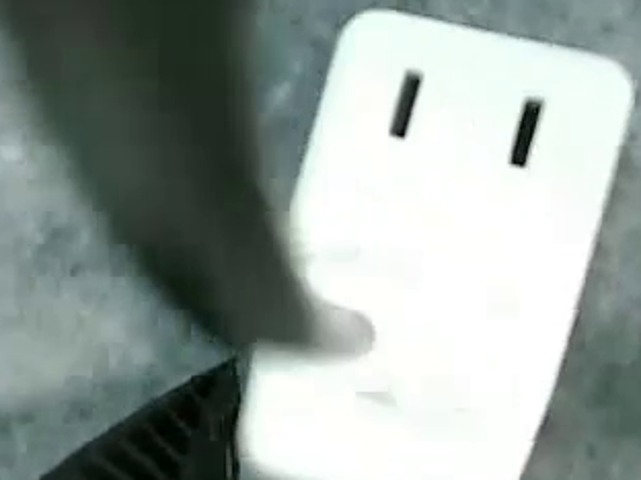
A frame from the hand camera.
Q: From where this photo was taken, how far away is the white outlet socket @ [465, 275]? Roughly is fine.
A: 0.10 m
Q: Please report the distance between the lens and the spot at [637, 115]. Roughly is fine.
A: 0.11 m
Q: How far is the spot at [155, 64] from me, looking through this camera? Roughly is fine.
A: 0.11 m
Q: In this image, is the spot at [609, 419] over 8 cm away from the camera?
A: Yes
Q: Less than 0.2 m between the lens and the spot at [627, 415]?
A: Yes
